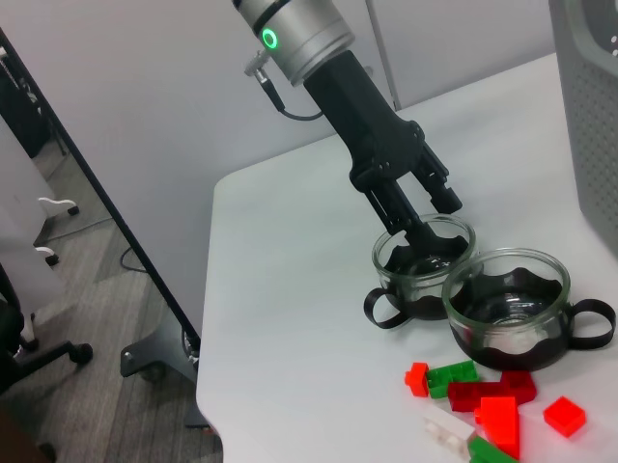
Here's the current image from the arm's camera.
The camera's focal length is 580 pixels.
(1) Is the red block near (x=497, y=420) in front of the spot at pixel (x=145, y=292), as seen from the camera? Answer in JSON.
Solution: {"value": true}
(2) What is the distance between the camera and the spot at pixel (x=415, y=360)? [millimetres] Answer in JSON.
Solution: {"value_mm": 401}
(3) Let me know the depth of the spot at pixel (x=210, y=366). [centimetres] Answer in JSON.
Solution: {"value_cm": 46.8}
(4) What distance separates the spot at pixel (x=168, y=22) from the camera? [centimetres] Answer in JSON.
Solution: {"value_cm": 65.8}
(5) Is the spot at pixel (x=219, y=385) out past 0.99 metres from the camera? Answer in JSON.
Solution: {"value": false}
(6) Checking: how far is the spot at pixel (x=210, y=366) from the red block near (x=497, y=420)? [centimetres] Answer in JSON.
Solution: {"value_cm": 23.2}
